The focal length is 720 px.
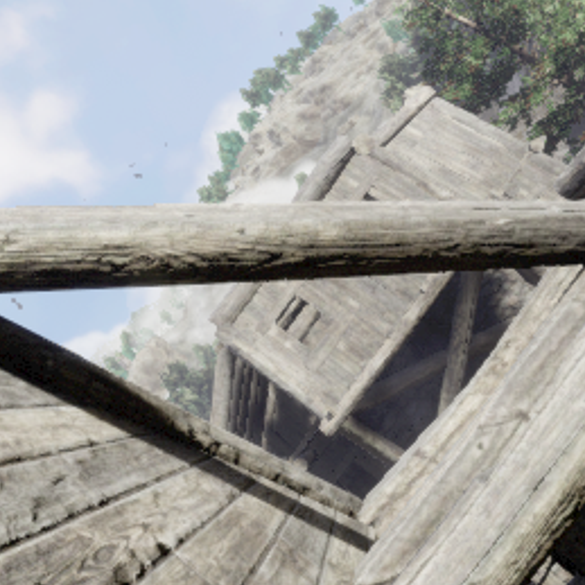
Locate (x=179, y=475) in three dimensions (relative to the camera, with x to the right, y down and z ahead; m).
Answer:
(-0.69, 1.12, 4.27)

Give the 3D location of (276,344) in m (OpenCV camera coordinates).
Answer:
(-0.34, 1.06, 13.91)

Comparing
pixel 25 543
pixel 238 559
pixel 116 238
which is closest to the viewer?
pixel 25 543

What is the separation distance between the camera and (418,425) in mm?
15371

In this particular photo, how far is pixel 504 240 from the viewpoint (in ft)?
15.3

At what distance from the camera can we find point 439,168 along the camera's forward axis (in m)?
16.3

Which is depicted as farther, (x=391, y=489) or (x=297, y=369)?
(x=297, y=369)

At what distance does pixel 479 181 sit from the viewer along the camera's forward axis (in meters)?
16.1

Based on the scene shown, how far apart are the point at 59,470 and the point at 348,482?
799 inches

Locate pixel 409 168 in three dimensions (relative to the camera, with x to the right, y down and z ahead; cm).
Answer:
(217, -226, 1400)

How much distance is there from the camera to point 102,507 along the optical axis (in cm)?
305

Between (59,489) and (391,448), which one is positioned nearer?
(59,489)

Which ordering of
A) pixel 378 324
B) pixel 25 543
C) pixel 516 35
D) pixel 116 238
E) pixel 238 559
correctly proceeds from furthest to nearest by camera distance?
pixel 516 35, pixel 378 324, pixel 116 238, pixel 238 559, pixel 25 543

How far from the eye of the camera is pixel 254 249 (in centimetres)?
411

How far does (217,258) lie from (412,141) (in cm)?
1318

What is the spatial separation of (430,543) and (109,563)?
1.41 m

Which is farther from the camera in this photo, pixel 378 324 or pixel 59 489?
pixel 378 324

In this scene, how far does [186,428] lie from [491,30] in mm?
16013

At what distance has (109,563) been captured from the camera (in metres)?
2.59

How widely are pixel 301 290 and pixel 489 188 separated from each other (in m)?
5.04

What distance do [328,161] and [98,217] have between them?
10.7 meters

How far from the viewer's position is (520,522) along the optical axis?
9.83ft

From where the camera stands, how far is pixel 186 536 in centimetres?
338
